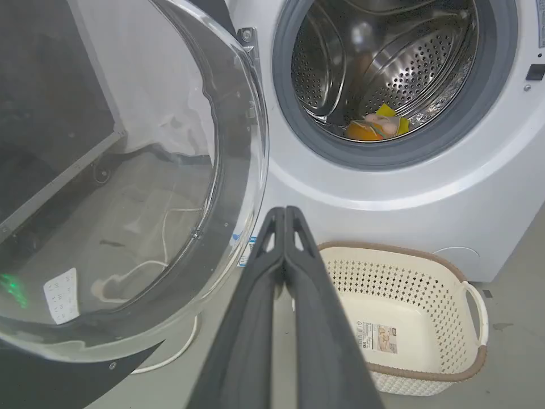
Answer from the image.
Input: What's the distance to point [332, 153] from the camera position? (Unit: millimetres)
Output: 490 mm
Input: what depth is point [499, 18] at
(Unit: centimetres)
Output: 31.8 cm
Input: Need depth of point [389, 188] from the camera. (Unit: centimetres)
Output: 50.9 cm
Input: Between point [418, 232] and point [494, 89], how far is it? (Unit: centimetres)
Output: 28.1 cm
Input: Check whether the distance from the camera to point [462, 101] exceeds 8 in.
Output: Yes
